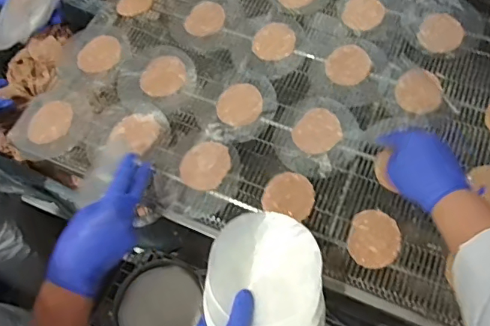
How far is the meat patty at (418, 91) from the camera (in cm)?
69.0
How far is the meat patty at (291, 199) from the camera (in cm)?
63.2
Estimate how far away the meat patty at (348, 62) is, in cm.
72.4
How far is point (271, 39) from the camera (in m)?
0.745
